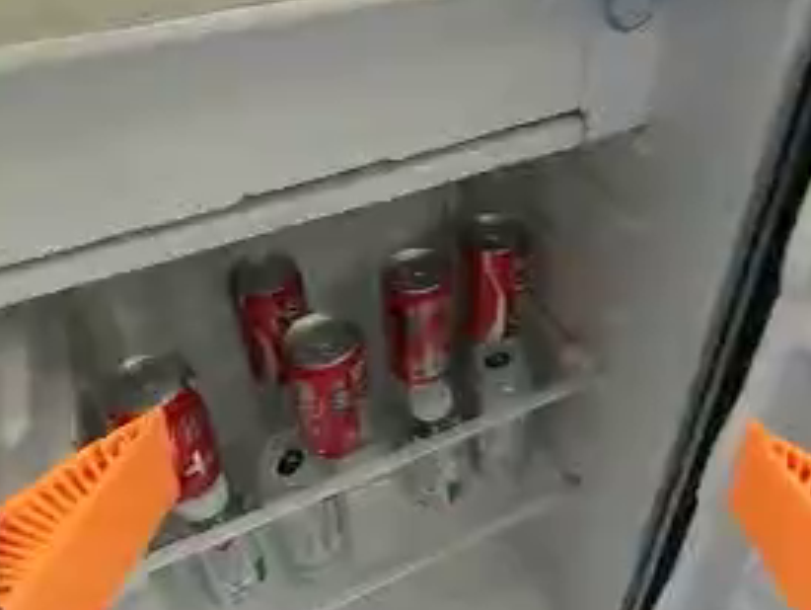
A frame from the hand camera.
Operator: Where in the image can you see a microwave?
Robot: I'd need a view that shows the microwave, and this one doesn't.
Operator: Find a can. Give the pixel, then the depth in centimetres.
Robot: (x=327, y=389), 49 centimeters
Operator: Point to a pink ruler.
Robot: I'd need a view that shows the pink ruler, and this one doesn't.
